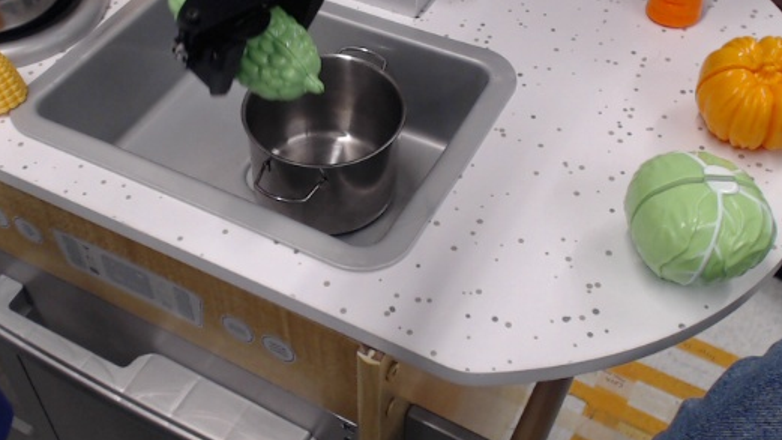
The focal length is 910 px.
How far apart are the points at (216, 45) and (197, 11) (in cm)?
1.9
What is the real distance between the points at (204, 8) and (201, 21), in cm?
0.7
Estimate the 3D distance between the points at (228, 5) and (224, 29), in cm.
1.4
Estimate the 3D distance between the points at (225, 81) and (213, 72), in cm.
1.8
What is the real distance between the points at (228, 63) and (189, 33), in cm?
3.5
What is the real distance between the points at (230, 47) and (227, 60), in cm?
0.9
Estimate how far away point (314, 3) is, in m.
0.452
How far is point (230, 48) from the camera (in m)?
0.407
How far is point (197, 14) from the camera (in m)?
0.390
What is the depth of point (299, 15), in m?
0.459
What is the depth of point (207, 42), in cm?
40.6
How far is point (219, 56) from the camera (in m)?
0.406
